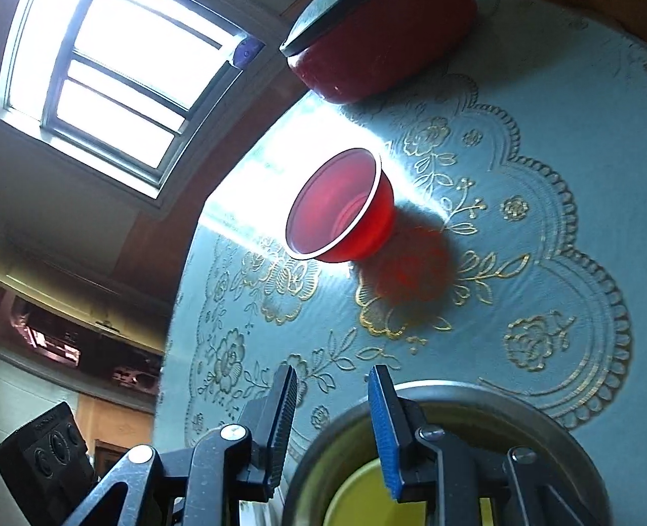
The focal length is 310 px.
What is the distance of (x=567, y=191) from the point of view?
15.5cm

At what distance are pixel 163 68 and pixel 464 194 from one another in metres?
1.57

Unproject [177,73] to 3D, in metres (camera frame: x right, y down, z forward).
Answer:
(-0.707, -0.937, 1.194)

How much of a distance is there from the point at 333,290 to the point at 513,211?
0.569ft

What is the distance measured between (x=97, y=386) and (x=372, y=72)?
2.86 m

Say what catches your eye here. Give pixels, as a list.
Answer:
- whole window (106, 64)

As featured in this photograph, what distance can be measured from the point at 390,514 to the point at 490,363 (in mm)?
107

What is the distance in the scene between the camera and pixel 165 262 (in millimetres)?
2125

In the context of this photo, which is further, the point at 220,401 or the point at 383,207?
the point at 220,401

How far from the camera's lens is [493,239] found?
0.19 meters

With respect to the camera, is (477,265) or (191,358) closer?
(477,265)

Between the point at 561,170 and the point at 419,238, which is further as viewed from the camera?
the point at 419,238

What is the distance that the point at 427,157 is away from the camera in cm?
27.4

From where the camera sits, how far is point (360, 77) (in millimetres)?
371

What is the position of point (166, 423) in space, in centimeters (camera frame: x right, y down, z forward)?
(-30.9, 30.3, 49.0)

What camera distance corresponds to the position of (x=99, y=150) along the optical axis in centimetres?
145.5

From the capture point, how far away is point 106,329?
68.96 inches

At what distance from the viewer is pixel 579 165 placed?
0.498ft
